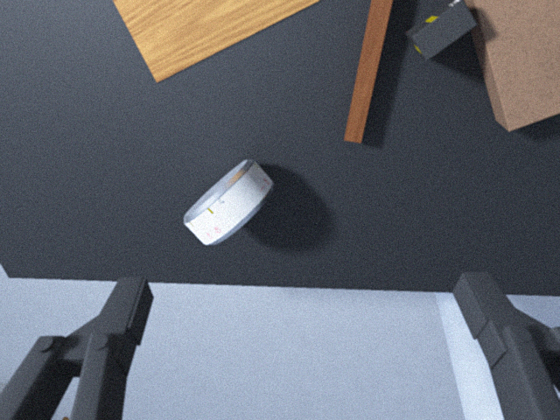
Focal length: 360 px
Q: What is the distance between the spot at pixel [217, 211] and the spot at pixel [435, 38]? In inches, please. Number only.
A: 7.7
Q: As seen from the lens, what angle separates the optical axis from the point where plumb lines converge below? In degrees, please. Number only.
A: 31
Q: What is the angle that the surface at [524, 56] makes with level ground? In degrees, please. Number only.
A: 0
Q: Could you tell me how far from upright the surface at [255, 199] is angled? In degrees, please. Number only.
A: 33
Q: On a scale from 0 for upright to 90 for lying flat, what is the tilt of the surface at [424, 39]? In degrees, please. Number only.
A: 90
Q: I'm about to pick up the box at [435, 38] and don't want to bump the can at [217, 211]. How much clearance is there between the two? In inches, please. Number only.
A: 6.0
